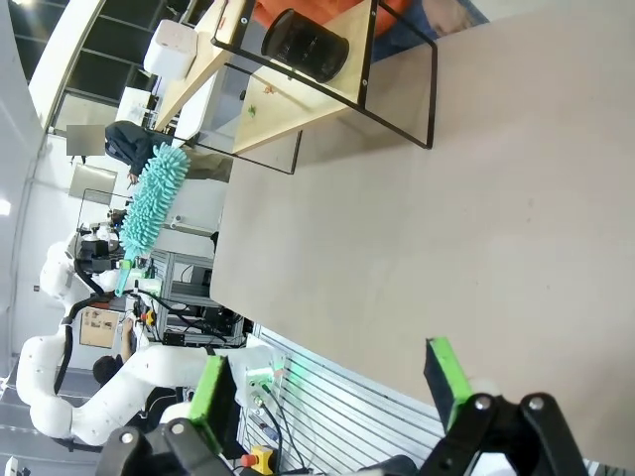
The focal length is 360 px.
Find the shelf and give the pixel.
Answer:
(299,89)

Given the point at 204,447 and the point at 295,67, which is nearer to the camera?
the point at 204,447

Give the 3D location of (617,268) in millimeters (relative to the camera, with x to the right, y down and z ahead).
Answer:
(320, 25, 286)

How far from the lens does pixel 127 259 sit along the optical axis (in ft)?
2.637

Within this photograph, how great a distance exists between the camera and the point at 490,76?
44.9cm

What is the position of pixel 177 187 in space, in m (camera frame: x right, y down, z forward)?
(-0.328, -0.133, 0.780)

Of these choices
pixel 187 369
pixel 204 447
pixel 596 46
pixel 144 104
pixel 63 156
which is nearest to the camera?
pixel 204 447

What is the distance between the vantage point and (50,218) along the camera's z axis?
4.409 metres

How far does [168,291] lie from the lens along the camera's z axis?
7.055 ft

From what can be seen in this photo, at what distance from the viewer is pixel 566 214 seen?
13.58 inches

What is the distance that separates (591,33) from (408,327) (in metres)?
0.507

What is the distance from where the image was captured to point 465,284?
444mm

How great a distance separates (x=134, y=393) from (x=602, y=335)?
3.121 ft

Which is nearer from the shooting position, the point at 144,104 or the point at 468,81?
the point at 468,81

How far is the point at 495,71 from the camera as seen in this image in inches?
17.42

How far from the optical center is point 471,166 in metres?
0.463

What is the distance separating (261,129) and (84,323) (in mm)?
2901

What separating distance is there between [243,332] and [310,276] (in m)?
1.975
